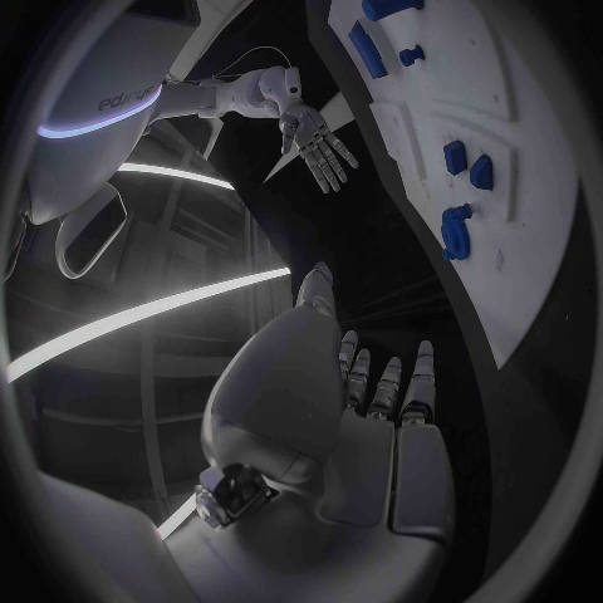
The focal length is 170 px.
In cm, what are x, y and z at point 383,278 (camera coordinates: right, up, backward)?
(62.2, 16.1, -124.5)

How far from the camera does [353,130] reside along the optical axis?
3.279 feet

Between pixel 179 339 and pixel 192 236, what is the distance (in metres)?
1.335

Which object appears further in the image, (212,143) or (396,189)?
(212,143)

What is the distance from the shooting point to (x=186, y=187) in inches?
87.86

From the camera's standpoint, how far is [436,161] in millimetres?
145

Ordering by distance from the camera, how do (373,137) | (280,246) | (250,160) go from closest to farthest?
(373,137) → (250,160) → (280,246)

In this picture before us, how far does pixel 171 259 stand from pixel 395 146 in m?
2.756

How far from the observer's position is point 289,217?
156.8 centimetres

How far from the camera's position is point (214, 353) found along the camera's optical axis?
2.239m

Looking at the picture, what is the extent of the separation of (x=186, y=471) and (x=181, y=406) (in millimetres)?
808

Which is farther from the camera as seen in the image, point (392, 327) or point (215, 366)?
point (215, 366)

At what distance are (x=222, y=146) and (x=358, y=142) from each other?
3.817ft

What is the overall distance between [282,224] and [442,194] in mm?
1598

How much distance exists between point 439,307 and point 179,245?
10.100 ft

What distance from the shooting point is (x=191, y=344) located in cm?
199.3

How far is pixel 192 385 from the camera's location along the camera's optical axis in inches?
74.72

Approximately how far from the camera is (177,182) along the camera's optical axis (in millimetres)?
1729

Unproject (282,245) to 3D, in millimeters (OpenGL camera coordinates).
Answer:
(-238, 498, -1770)

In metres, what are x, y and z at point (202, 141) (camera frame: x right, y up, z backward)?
(-0.864, 1.111, -1.046)

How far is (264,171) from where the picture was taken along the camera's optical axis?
1.327 metres

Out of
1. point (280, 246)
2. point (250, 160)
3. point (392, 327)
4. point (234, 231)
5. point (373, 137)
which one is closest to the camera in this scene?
point (373, 137)

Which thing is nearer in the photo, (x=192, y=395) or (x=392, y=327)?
(x=392, y=327)
